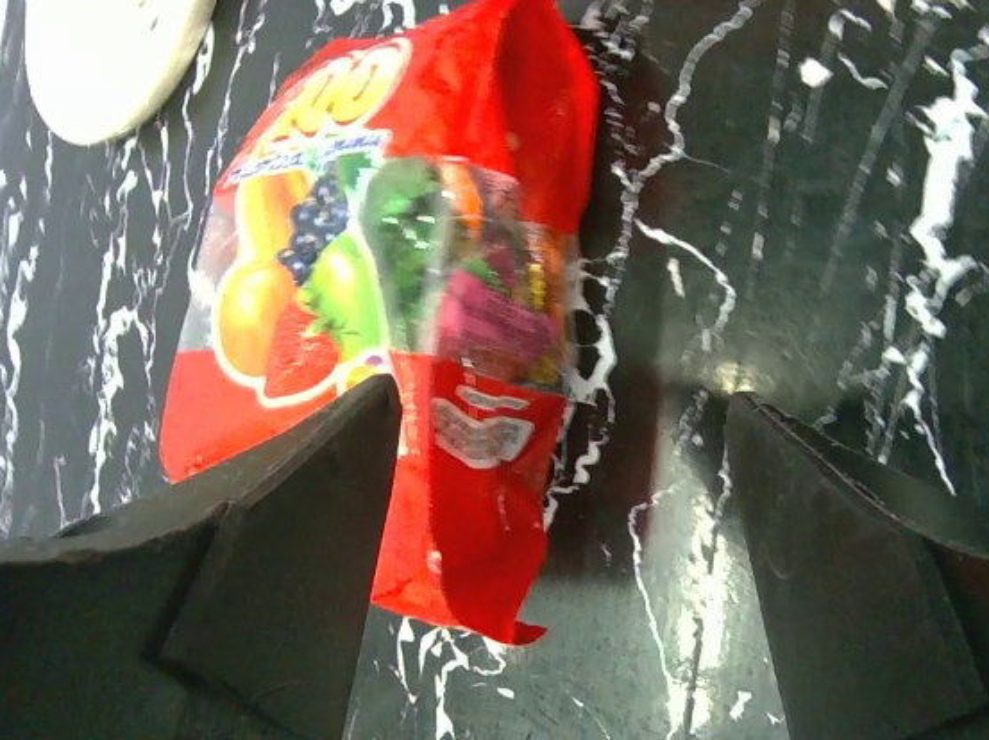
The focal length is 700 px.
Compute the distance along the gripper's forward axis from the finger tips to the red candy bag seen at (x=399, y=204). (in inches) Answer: 2.1
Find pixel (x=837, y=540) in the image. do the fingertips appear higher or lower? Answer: higher
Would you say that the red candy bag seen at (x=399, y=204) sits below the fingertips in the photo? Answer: no
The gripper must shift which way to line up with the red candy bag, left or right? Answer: left
